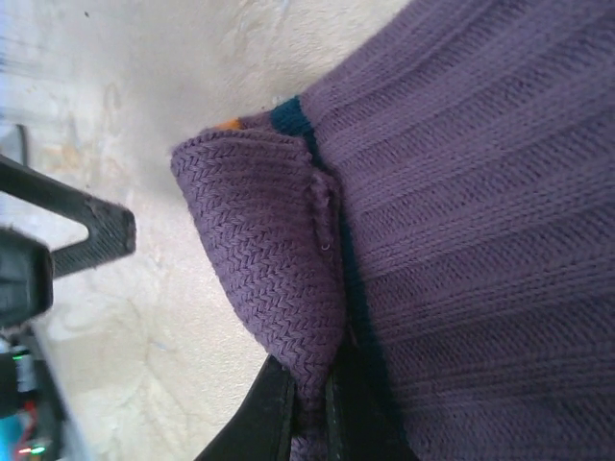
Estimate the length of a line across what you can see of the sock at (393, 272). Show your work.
Real size ≈ 9.1 cm
Opposite edges: (393, 20), (393, 412)
Size in pixels = 412 - 20 = 392 px
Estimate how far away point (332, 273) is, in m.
0.088
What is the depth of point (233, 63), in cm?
13.4
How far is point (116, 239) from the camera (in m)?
0.122
